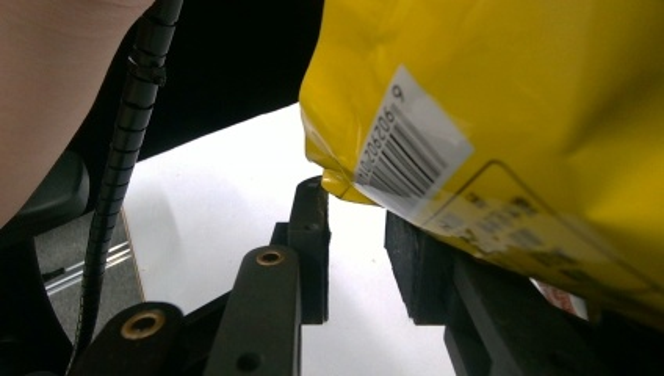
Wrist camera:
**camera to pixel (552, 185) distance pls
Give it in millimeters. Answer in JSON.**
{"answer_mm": 50}

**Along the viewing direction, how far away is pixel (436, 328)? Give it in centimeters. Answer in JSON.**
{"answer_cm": 22.0}

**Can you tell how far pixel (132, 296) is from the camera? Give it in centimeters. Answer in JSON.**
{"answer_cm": 102.6}

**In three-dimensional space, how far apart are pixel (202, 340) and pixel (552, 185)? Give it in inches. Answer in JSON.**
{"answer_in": 2.6}

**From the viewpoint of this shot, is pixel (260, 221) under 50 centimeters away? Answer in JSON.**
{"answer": true}

